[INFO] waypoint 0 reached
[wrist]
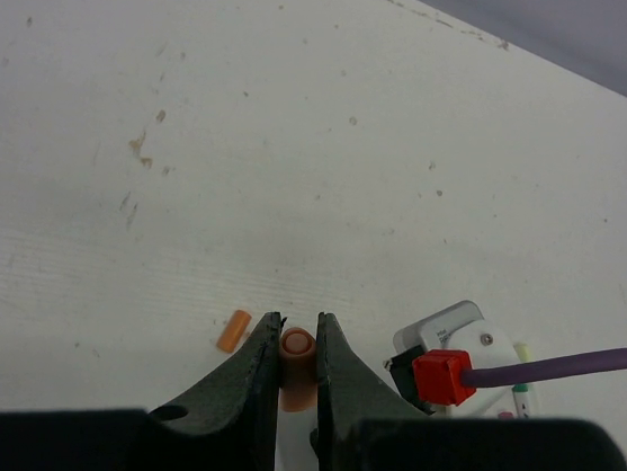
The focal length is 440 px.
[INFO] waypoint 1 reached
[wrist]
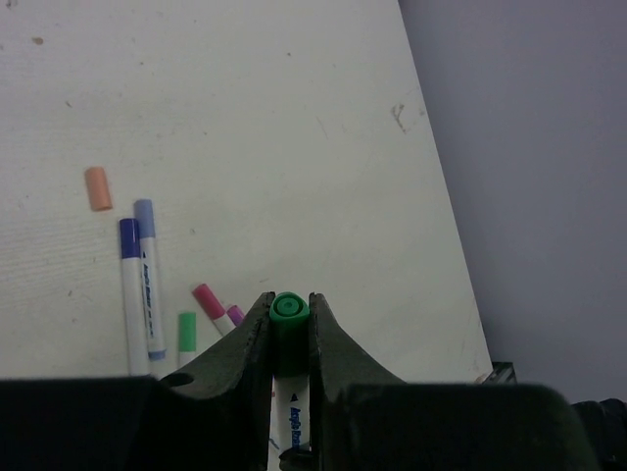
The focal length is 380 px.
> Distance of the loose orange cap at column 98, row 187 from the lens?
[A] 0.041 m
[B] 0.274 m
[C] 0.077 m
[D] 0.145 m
[B] 0.274 m
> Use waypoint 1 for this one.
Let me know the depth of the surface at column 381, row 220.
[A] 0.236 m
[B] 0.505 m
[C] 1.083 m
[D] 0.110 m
[B] 0.505 m
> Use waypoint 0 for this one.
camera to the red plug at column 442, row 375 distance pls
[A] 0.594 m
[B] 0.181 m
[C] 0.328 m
[B] 0.181 m
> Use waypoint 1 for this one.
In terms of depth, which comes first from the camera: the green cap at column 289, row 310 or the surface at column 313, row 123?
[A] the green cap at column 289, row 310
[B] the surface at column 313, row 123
[A] the green cap at column 289, row 310
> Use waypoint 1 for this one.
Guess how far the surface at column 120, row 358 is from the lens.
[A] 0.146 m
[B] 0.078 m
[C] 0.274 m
[C] 0.274 m
